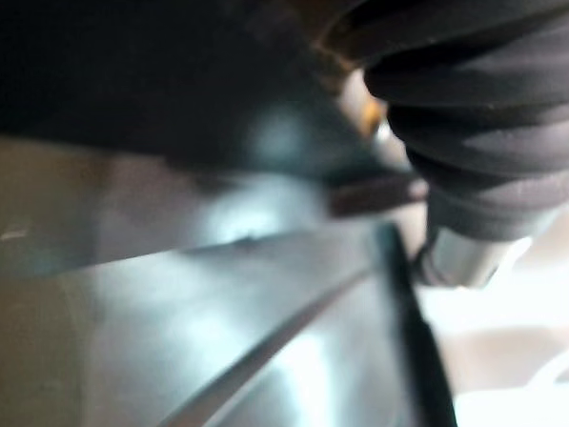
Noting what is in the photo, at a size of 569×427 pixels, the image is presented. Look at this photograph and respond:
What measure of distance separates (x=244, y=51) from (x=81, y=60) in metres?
0.03

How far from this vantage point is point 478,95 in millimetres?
62

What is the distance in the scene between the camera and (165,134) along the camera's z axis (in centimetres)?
8.8

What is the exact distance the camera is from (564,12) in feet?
0.17

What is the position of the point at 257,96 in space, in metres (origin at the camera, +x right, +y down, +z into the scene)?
(-0.007, -0.033, 0.082)

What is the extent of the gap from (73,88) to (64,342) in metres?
0.06

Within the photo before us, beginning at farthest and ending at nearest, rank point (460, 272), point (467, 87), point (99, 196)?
point (460, 272)
point (99, 196)
point (467, 87)

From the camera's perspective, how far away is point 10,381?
0.214 ft

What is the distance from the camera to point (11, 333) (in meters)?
0.07

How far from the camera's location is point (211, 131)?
0.09 m

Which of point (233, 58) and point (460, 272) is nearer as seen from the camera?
point (233, 58)

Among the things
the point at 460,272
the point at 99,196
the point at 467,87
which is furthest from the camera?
the point at 460,272

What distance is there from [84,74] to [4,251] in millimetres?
44

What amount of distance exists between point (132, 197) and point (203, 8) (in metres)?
0.07

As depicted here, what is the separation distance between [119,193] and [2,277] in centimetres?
3.8

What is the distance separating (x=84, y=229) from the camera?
85mm

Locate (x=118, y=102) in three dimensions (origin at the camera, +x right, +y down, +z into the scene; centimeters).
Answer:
(-4.2, -2.8, 7.4)

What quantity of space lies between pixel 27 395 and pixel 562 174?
0.15 meters

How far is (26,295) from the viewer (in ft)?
0.23

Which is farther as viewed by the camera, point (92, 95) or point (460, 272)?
point (460, 272)

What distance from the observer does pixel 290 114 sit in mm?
96

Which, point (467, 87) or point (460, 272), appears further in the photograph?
point (460, 272)

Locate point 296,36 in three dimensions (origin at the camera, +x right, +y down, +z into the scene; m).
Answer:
(0.003, -0.037, 0.062)
